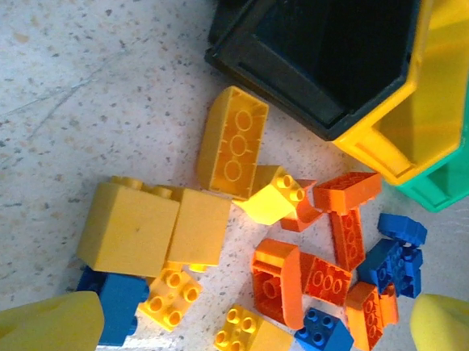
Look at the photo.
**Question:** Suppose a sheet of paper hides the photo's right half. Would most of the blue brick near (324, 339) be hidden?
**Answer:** yes

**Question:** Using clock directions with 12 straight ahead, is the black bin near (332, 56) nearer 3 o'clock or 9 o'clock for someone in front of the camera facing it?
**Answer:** 9 o'clock

